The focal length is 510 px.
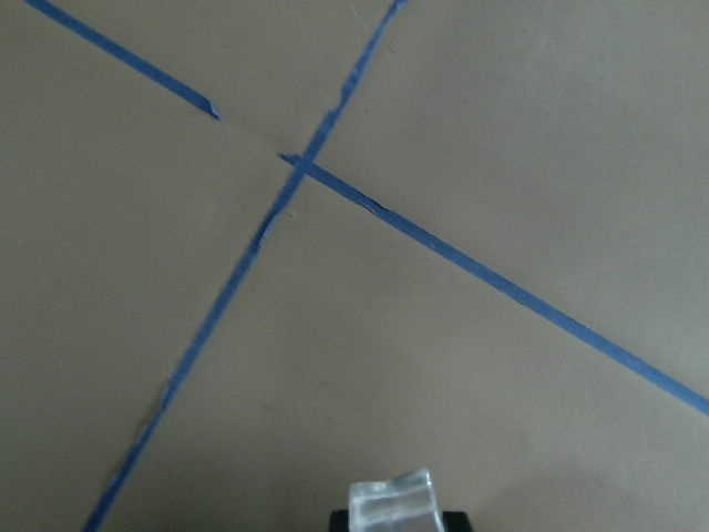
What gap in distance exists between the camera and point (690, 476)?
368 mm

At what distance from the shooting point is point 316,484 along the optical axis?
1.272 ft

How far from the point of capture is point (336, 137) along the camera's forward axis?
386mm

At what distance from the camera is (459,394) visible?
14.95 inches

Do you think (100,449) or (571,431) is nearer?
(571,431)

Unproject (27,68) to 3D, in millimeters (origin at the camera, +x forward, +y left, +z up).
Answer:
(403, 260, 155)

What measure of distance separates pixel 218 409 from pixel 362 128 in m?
0.241

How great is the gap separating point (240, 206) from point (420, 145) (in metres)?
0.143

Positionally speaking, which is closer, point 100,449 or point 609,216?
point 609,216

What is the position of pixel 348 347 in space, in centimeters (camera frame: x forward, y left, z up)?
(38.6, 0.6, -6.3)

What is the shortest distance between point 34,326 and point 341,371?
9.65 inches

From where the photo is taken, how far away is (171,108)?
39.5 cm

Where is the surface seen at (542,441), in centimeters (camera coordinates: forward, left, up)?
(37.6, -13.7, -13.0)

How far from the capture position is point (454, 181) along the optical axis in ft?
1.246

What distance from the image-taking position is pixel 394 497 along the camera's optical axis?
0.189 meters

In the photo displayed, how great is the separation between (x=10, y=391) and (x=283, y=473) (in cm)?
22.7

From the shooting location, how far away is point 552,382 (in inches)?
14.76

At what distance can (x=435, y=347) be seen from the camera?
38.1 cm

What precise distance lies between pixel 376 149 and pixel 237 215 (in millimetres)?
117

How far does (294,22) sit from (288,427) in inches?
12.08
